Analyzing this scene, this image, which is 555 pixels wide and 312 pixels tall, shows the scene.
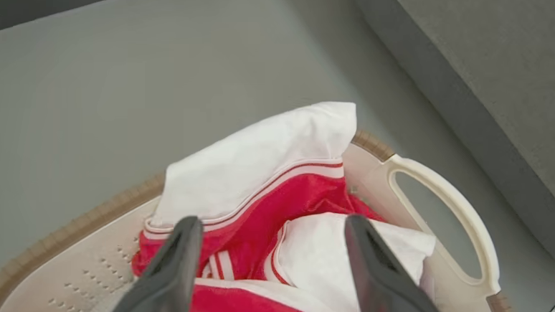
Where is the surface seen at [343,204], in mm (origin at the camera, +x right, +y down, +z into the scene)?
(52, 39, 280)

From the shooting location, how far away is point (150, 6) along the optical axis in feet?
1.538

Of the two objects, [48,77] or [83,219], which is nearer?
[83,219]

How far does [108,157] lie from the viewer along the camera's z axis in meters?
0.359

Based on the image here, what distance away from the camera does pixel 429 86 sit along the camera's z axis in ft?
1.401

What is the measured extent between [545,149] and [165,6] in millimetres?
460

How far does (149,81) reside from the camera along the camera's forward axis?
415mm

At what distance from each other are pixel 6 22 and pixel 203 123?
25.4cm

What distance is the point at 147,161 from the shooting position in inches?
14.45

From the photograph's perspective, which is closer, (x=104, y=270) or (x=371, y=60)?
(x=104, y=270)

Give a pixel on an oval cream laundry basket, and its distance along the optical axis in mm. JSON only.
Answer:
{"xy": [43, 311], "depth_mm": 193}

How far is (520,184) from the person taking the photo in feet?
1.226

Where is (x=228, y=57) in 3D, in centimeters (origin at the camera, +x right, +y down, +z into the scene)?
(-6.3, -12.5, 46.1)

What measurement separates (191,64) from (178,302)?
1.303ft

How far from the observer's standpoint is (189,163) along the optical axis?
21.1 cm

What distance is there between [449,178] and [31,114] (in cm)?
48.5

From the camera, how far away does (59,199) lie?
32.7 centimetres

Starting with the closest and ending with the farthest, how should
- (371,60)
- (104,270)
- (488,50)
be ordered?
(104,270)
(488,50)
(371,60)
